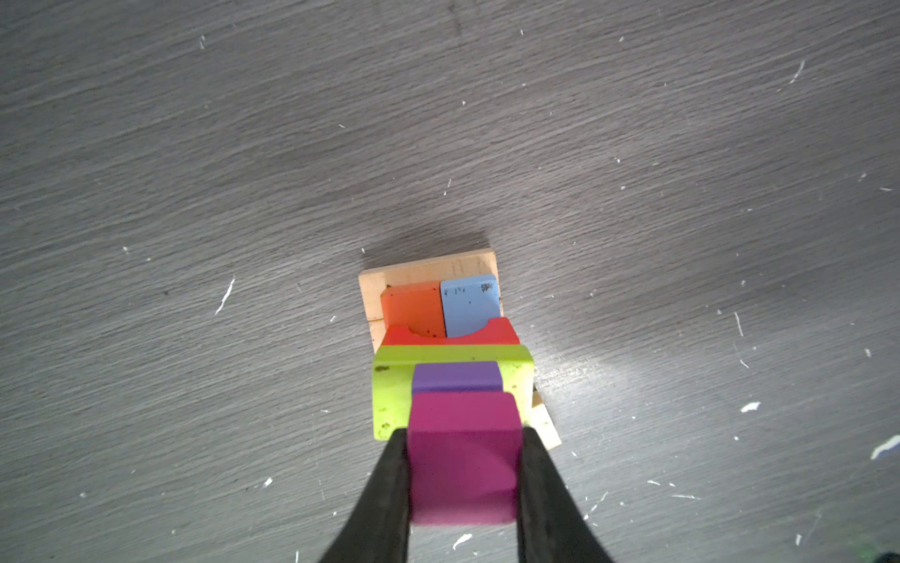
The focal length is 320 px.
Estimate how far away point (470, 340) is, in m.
0.134
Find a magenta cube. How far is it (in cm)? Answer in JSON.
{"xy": [464, 432], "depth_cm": 8.0}
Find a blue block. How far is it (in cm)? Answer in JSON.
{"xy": [470, 296], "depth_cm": 15.8}
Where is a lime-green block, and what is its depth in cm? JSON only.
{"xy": [395, 360], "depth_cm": 11.6}
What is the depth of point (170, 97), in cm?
16.3
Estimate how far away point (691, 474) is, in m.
0.216
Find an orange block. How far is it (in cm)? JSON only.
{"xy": [410, 303], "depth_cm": 15.7}
